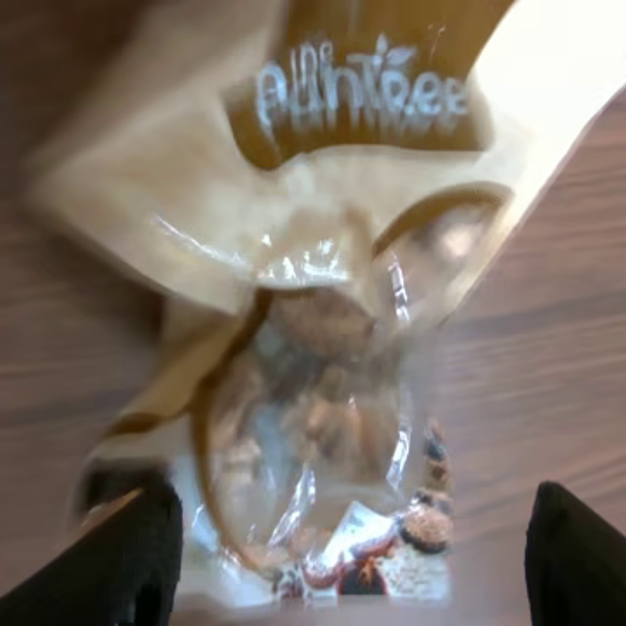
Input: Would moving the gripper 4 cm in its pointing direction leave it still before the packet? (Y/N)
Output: Y
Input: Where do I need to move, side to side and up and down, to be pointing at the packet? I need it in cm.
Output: 0.9 left, then 4.7 up
